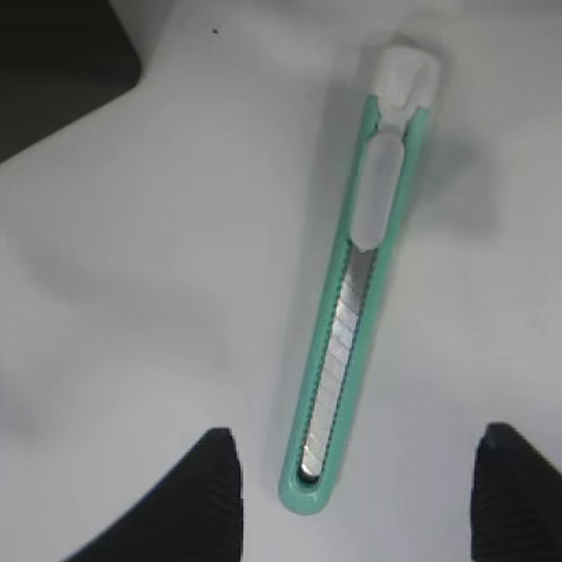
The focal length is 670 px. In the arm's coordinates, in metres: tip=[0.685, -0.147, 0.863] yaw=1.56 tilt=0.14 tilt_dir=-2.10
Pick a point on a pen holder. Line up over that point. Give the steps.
Pen holder: pixel (14, 81)
Going straight down, the gripper lands at: (375, 318)
Offset right in the picture: about -0.068 m
Offset up in the picture: about 0.060 m
Picture right, in the arm's axes = (cos(yaw), sin(yaw)) = (cos(1.56), sin(1.56)) = (0.011, 1.000)
Picture up, in the arm's axes = (-sin(yaw), cos(yaw)) = (-1.000, 0.011)
Move = offset right * picture right + offset up * picture up = -0.068 * (0.011, 1.000) + 0.060 * (-1.000, 0.011) = (-0.061, -0.067) m
New position = tip + move = (0.685, -0.147) + (-0.061, -0.067) = (0.624, -0.214) m
Distance to move = sqrt((-0.061)^2 + (-0.067)^2) = 0.091 m
Lined up before the move (within 0.02 m)? 0.091 >= 0.02, so no
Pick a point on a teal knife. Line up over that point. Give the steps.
Teal knife: pixel (353, 289)
Going straight down, the gripper lands at: (375, 318)
Offset right in the picture: about -0.005 m
Offset up in the picture: about 0.008 m
Picture right, in the arm's axes = (cos(yaw), sin(yaw)) = (cos(1.56), sin(1.56)) = (0.011, 1.000)
Picture up, in the arm's axes = (-sin(yaw), cos(yaw)) = (-1.000, 0.011)
Move = offset right * picture right + offset up * picture up = -0.005 * (0.011, 1.000) + 0.008 * (-1.000, 0.011) = (-0.008, -0.005) m
New position = tip + move = (0.685, -0.147) + (-0.008, -0.005) = (0.677, -0.152) m
Distance to move = sqrt((-0.008)^2 + (-0.005)^2) = 0.009 m
Lined up before the move (within 0.02 m)? 0.009 < 0.02, so yes
